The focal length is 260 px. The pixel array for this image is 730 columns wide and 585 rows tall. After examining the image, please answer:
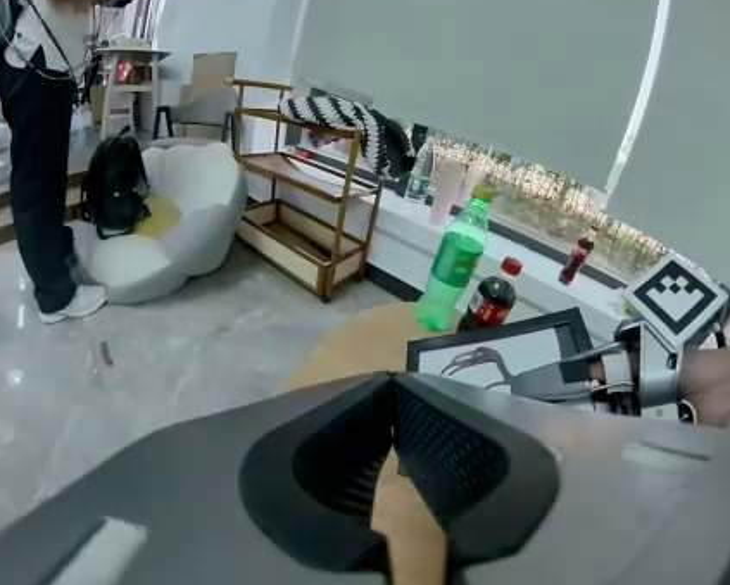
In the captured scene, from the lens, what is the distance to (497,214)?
110.8 centimetres

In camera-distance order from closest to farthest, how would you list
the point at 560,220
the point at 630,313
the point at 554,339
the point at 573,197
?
the point at 554,339 → the point at 630,313 → the point at 573,197 → the point at 560,220

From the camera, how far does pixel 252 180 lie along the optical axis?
1.527 metres

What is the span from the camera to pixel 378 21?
84.3 cm

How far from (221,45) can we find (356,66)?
3.696 ft

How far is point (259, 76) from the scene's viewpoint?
116.2 cm

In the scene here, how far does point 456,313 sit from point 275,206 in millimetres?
1313

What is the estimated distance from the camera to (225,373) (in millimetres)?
788

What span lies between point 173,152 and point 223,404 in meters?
1.257

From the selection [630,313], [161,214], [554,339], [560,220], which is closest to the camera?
[554,339]

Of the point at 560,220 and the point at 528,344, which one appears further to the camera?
the point at 560,220

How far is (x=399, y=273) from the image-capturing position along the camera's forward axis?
1191mm

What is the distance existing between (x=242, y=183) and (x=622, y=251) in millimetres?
1713

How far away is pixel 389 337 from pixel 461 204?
101.9 cm

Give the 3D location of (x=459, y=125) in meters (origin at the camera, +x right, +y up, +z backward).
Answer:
(0.393, 0.701, -0.904)

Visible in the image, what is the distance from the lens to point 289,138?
1527mm

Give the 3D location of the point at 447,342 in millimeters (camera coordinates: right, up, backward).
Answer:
(96, -61, -297)

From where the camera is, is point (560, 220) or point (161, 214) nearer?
point (560, 220)

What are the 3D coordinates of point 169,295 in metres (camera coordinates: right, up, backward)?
(-0.789, -0.037, -0.950)

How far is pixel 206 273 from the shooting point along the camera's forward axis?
1.094 metres

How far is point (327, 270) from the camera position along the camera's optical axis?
1.065 meters

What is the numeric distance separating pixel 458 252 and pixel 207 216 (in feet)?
3.160

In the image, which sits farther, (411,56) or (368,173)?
(368,173)
